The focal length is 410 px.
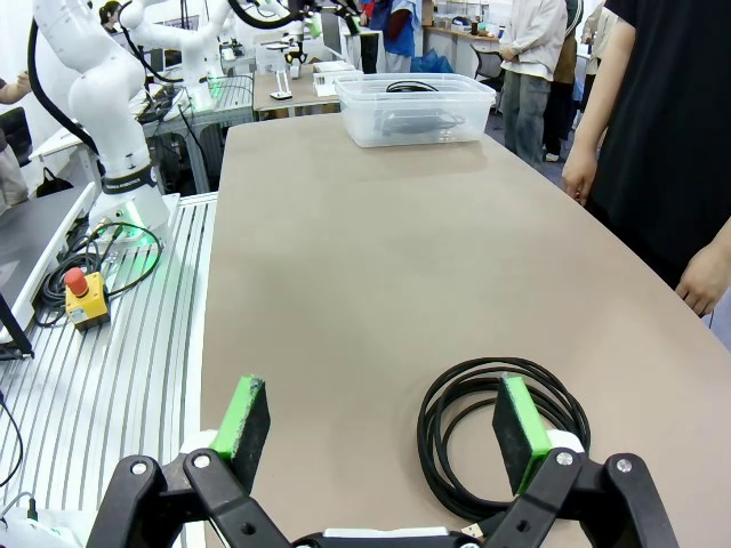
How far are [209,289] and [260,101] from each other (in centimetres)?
161.9

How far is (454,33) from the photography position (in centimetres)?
327.0

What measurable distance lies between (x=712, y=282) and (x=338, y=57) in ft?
8.987

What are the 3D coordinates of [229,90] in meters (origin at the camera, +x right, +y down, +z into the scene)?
(-0.787, -1.091, 2.065)

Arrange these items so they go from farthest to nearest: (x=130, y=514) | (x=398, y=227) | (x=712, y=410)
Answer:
(x=398, y=227), (x=712, y=410), (x=130, y=514)

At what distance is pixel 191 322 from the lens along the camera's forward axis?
0.642 m

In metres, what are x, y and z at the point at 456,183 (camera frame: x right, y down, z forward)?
(0.151, -0.176, 0.695)

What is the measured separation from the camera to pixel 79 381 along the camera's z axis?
0.530 meters

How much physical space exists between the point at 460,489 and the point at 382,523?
0.064 metres

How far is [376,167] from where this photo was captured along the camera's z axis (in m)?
0.747

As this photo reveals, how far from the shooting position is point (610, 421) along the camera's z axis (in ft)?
1.065

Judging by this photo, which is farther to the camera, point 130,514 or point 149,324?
point 149,324

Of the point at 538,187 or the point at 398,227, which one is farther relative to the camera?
the point at 538,187

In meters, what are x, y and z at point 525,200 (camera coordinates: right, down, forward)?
(0.262, -0.141, 0.649)

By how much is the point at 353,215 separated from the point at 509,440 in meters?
0.519

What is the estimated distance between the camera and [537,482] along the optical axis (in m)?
0.082

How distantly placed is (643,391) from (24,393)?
2.843 ft

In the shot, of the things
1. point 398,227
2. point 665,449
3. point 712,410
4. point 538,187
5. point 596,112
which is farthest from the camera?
point 596,112

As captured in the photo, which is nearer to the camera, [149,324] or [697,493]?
[697,493]

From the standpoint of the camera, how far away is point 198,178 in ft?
6.220

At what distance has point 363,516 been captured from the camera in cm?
27.3

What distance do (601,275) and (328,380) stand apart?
14.93 inches

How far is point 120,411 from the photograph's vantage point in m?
0.497
